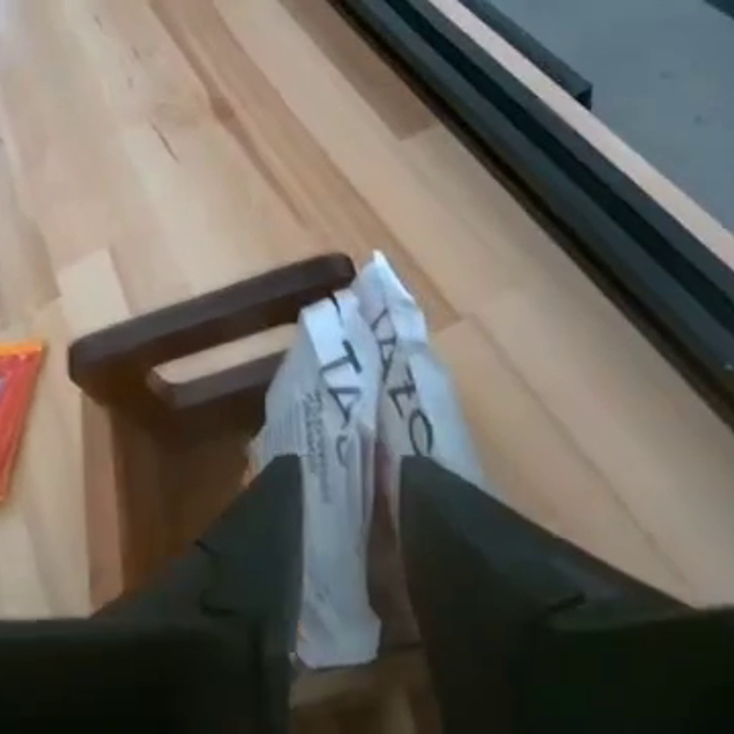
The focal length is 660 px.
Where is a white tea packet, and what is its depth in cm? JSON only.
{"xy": [323, 390], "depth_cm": 12.2}
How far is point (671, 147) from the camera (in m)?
1.17
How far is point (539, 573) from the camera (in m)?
0.07
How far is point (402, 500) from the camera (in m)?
0.10
